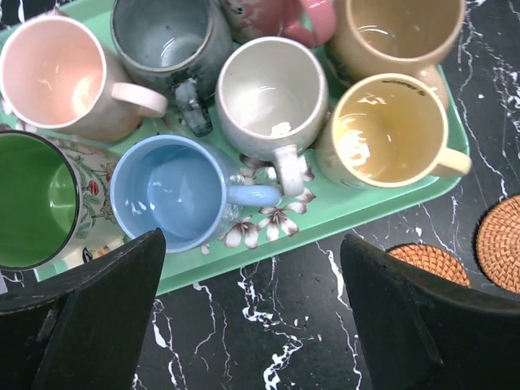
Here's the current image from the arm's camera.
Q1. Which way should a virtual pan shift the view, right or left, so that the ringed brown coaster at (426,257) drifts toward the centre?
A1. Right

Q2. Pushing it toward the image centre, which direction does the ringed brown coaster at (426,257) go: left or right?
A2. Left

